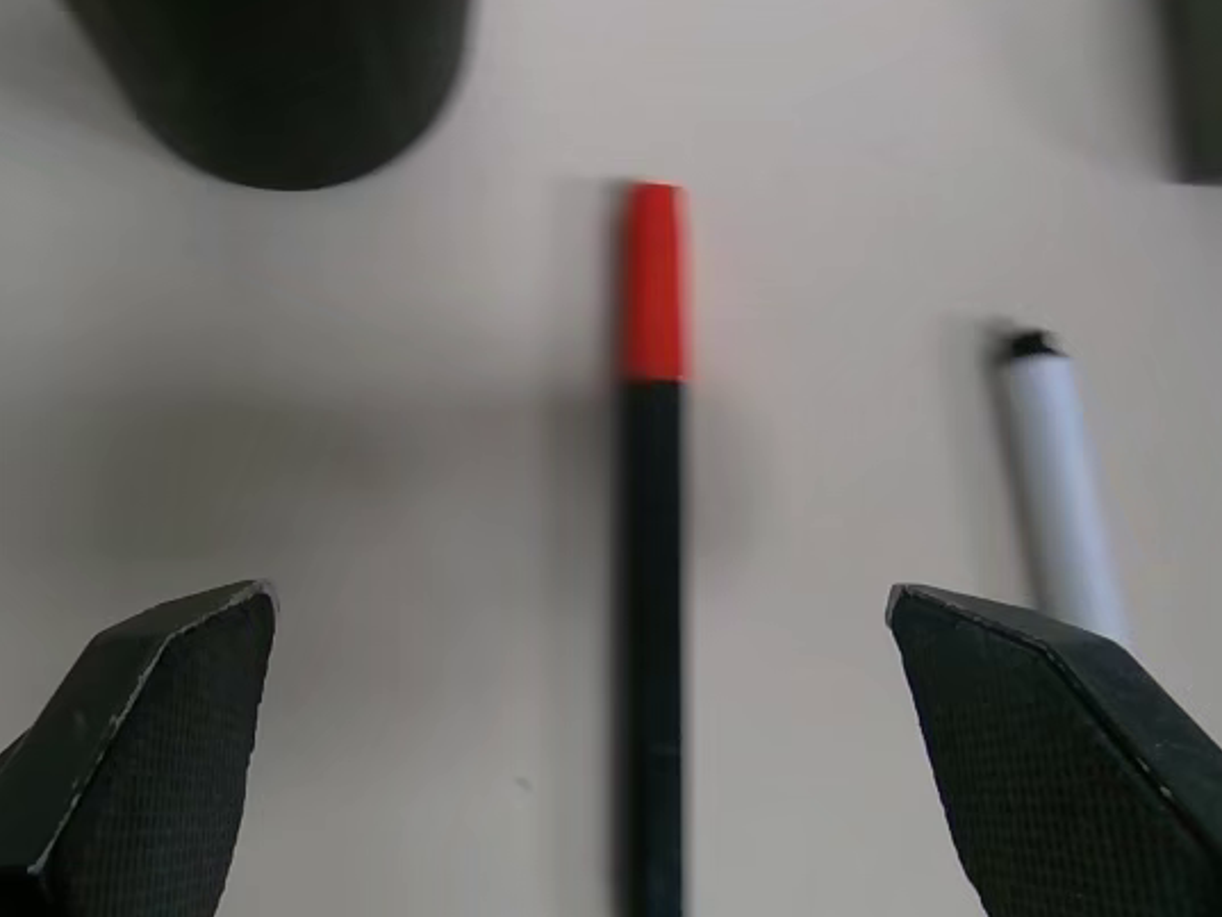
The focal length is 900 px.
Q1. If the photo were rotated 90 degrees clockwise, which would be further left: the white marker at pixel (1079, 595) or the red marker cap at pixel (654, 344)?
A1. the white marker

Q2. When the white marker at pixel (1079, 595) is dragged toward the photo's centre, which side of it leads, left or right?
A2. left

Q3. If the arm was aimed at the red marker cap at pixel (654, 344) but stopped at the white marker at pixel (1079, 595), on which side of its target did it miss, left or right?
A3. right

